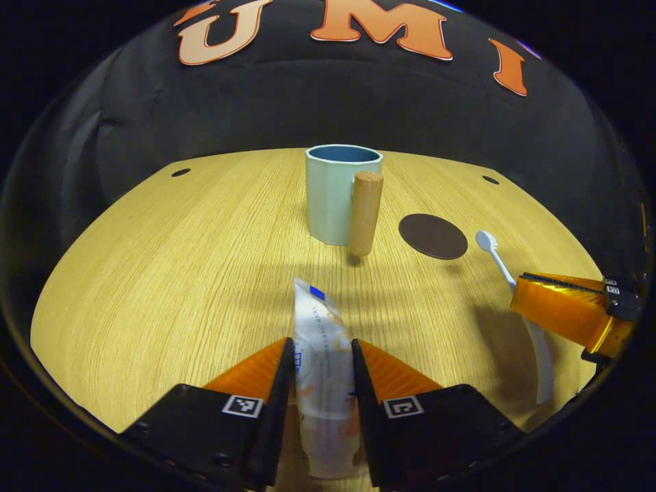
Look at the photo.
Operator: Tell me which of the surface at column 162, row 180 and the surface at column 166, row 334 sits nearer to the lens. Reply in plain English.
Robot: Closer: the surface at column 166, row 334
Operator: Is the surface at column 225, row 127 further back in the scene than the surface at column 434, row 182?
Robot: yep
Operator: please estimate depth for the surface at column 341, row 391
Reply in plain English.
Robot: The surface at column 341, row 391 sits about 94 mm away.
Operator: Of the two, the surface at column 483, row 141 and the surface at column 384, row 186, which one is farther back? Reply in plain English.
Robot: I'd go with the surface at column 483, row 141.
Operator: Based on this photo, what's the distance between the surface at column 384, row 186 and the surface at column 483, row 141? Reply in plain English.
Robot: It's about 476 mm.
